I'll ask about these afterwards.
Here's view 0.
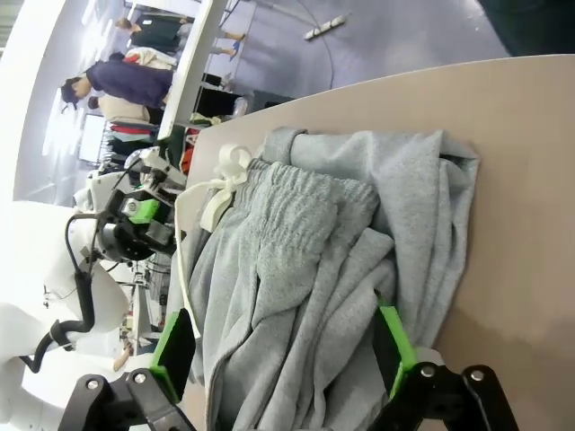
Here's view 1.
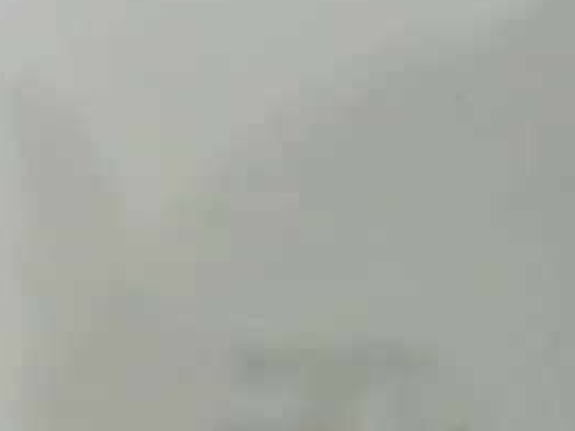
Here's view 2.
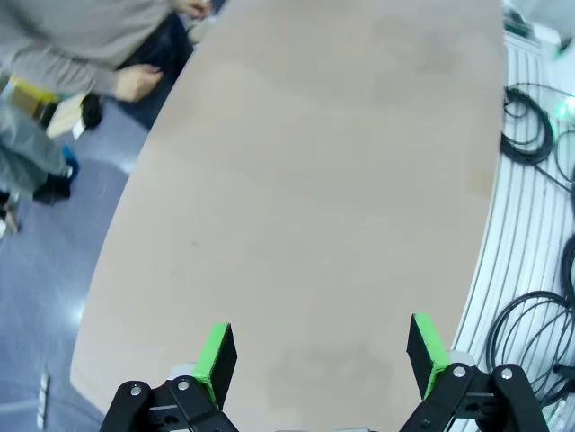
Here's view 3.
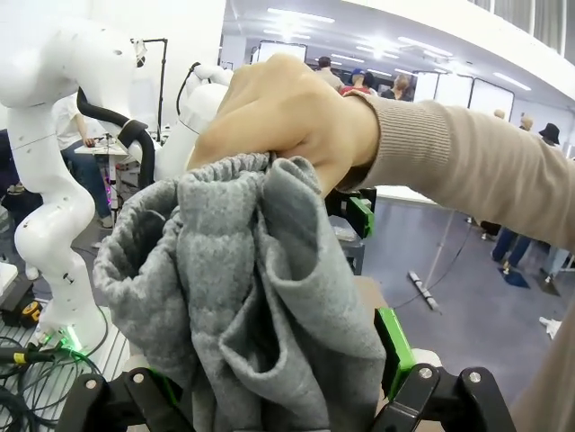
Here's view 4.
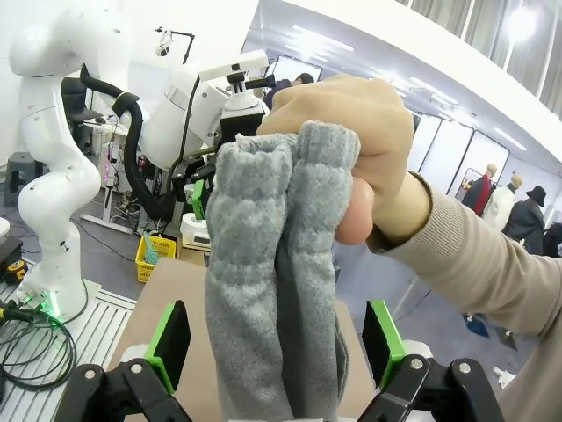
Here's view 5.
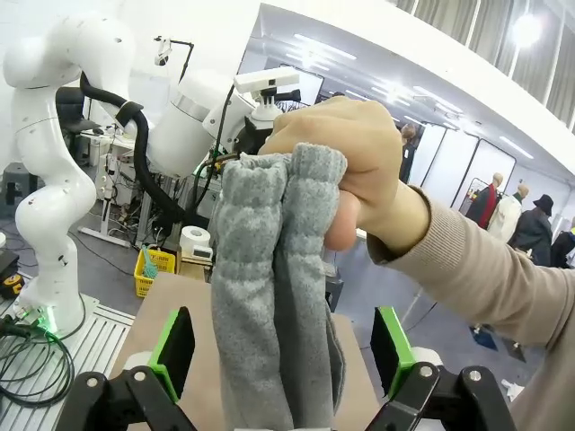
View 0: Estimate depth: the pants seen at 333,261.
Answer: From where the picture was taken, the pants seen at 333,261 are about 0.16 m away.
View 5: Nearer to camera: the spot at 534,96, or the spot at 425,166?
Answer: Comparing how far the spot at 534,96 and the spot at 425,166 are from the camera, the nearer is the spot at 534,96.
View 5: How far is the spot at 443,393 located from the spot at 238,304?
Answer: The spot at 443,393 and the spot at 238,304 sit about 0.07 m from each other.
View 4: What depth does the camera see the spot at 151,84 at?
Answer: Looking through the camera, the spot at 151,84 is about 2.36 m away.
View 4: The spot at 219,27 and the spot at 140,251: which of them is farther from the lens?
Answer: Comparing the spot at 140,251 and the spot at 219,27, the more distant object is the spot at 219,27.
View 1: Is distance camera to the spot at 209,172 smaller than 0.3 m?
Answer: no
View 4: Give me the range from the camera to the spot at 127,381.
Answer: The camera is separated from the spot at 127,381 by 0.09 m.
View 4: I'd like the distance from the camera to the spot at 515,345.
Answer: The camera depth at the spot at 515,345 is 2.64 m.
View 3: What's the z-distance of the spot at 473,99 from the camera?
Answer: The spot at 473,99 appears at a camera distance of 4.27 m.
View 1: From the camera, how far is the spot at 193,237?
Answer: Along the camera's viewing axis, the spot at 193,237 is 0.38 m out.
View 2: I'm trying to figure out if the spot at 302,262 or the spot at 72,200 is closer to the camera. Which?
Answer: In the depth comparison of the spot at 302,262 and the spot at 72,200, the closer one is the spot at 302,262.
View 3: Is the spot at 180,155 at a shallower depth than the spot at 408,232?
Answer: yes
